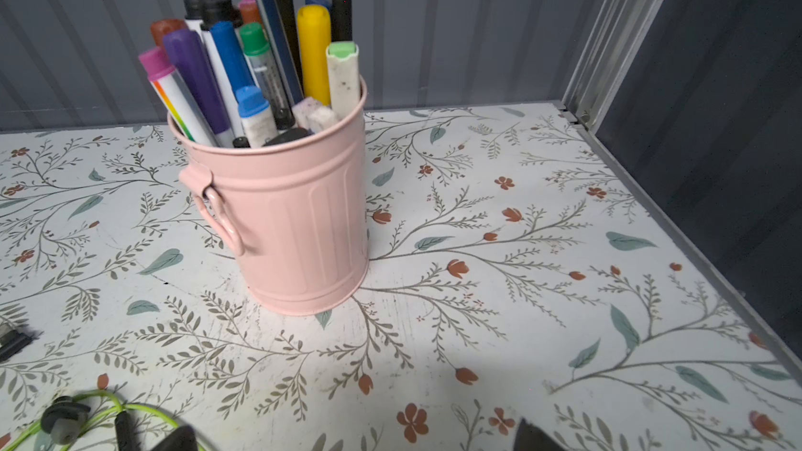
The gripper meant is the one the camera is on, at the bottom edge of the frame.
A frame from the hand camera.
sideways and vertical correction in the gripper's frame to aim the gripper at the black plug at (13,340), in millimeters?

left by 217 millimeters / down by 42 millimeters

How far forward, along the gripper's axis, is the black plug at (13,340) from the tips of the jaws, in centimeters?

9 centimeters

